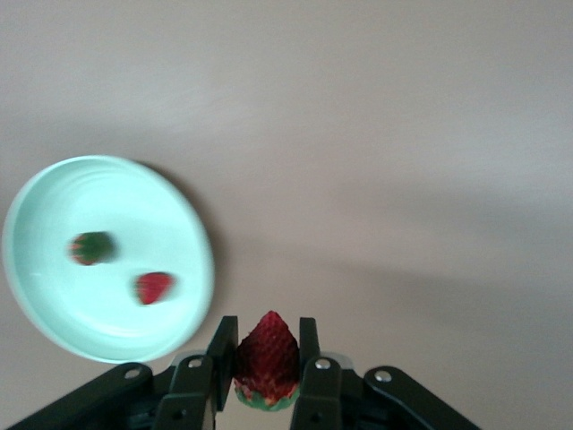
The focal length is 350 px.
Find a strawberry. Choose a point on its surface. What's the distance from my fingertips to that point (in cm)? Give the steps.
Where the fingertips would meet: at (267, 350), depth ~ 16.4 cm
Strawberry: at (267, 375), depth ~ 13.5 cm
Forward = object depth - fingertip depth = 13.5 - 16.4 = -2.9 cm
Right of the fingertips ~ 0.2 cm
Down from the fingertips ~ -0.1 cm
Distance = sqrt(forward**2 + right**2 + down**2) = sqrt((-2.9)**2 + 0.2**2 + (-0.1)**2) = 2.9 cm
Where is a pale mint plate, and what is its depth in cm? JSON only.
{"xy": [86, 308], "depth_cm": 34.8}
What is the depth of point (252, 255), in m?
0.322
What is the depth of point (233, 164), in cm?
30.9
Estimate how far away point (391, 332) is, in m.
0.319
